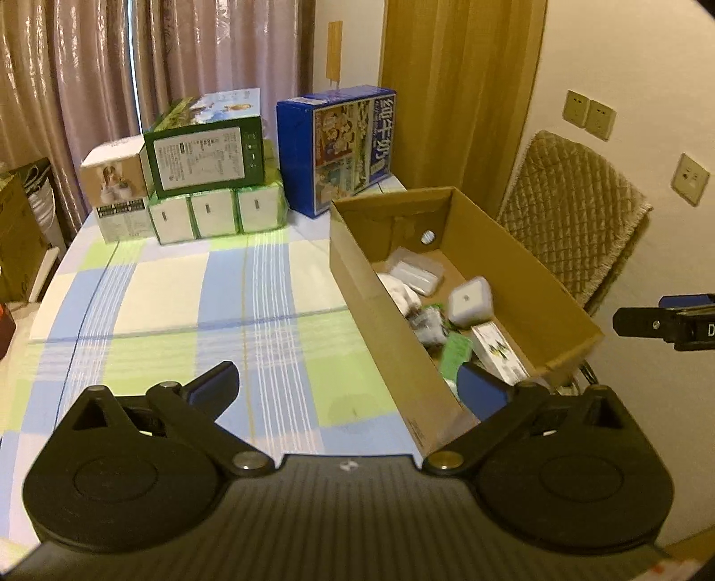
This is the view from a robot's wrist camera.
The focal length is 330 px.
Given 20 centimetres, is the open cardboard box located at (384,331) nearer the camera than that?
no
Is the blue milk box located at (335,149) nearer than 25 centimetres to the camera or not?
no
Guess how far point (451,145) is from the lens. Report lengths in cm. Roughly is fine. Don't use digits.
eighty-seven centimetres
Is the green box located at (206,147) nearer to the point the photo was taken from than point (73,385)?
no
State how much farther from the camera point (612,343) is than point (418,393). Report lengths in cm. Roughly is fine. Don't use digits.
thirty-nine centimetres
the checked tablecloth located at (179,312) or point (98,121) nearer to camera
the checked tablecloth located at (179,312)
